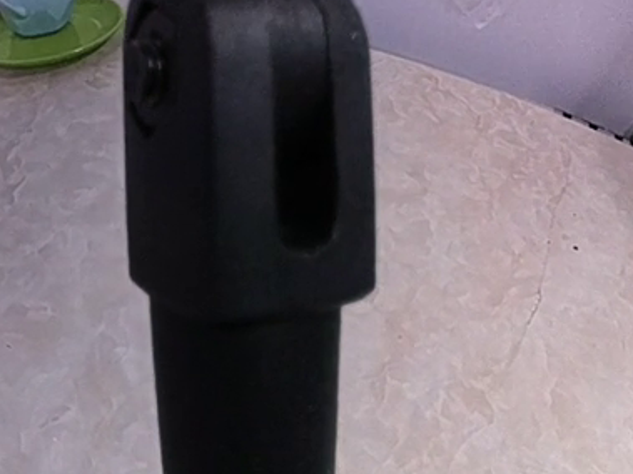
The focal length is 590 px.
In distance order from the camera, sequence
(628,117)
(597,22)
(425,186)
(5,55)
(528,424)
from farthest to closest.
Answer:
(628,117) → (597,22) → (5,55) → (425,186) → (528,424)

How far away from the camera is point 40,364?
0.895 feet

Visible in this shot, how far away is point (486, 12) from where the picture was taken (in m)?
0.565

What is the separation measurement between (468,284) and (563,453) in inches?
4.63

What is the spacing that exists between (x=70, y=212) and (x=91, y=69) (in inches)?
7.22

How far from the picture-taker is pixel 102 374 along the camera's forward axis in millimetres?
275

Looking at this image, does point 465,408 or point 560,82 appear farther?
point 560,82

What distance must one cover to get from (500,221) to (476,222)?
0.019 m

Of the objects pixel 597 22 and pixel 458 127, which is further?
pixel 597 22

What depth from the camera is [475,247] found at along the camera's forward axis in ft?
1.236

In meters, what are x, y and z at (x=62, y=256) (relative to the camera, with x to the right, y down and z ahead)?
(-0.148, 0.010, 0.324)

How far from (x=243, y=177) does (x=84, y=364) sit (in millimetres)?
270

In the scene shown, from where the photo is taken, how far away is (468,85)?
1.737ft

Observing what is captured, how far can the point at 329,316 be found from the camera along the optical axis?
0.048 meters

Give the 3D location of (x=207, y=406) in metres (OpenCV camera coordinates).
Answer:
(-0.009, 0.014, 0.047)

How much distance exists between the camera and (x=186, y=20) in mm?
40

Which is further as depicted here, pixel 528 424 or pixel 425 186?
pixel 425 186

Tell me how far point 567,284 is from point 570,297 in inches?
0.45

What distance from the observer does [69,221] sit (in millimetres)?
345

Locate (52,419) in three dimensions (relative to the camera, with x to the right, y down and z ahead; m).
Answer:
(-0.126, 0.087, 0.253)

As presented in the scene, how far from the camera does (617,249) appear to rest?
40.1cm

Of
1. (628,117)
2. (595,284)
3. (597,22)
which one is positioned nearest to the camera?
(595,284)
